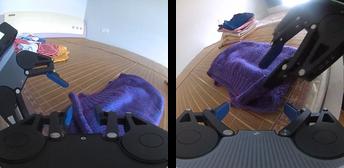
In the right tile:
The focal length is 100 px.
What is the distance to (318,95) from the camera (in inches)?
6.03

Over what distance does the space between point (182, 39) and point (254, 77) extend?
1792 millimetres

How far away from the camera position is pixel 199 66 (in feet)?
2.088

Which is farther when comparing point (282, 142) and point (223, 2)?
point (223, 2)

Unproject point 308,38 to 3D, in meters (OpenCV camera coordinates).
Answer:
(0.056, -0.051, 0.090)

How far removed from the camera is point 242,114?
0.188 metres

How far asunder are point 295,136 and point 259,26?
67.3 centimetres

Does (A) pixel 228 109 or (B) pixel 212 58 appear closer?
(A) pixel 228 109

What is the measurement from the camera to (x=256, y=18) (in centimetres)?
221.9

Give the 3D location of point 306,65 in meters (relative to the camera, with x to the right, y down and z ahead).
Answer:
(0.048, -0.019, 0.090)

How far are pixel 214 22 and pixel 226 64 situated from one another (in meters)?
1.884

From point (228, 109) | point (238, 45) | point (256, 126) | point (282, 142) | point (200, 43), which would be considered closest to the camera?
point (282, 142)

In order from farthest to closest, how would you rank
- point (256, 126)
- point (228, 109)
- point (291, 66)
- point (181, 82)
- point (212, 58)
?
point (181, 82) > point (212, 58) > point (256, 126) > point (228, 109) > point (291, 66)

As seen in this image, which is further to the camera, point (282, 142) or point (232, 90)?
point (232, 90)

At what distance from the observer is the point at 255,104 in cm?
18.3

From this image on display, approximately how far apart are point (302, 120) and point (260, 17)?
2974 mm

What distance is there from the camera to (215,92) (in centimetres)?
28.2

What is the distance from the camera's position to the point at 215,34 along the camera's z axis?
1.600 meters

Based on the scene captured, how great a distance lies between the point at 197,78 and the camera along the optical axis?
44.7 cm

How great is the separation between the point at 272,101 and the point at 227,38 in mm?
574

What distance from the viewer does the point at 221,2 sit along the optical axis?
1418mm

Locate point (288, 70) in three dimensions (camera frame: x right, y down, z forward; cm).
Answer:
(3.4, -1.6, 11.1)

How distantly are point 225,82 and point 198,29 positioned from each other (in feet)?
5.812
